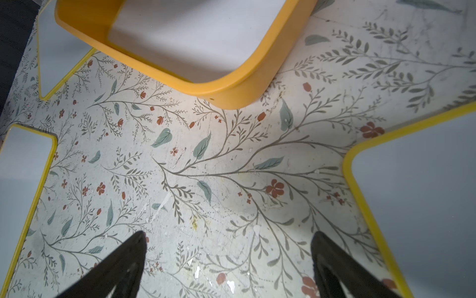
Question: Are my finger tips less than 300 mm off from the whiteboard at (415, 174)? (yes/no)
Answer: yes

Question: How far ahead of your fingertips is the yellow-orange storage box at (214, 48), counting only the way the gripper faces? A rough figure will do. Tell me briefly.
Answer: Estimated 176 mm.

Question: Is the yellow-orange storage box at (214, 48) to the gripper's left or to its right? Tell me briefly.
Answer: Left!

